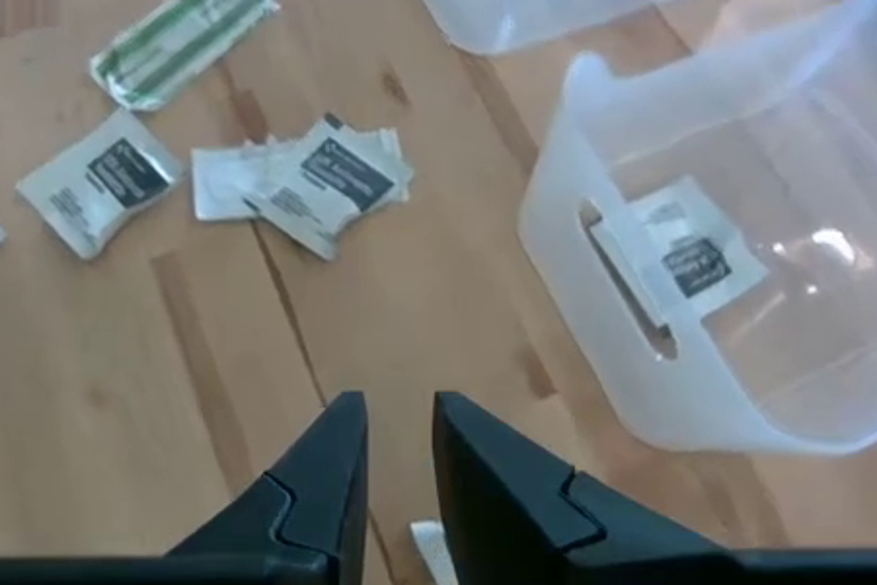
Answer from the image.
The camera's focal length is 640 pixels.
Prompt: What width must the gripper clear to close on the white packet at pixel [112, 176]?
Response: 5.7 cm

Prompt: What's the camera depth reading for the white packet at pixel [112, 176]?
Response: 26.6 cm

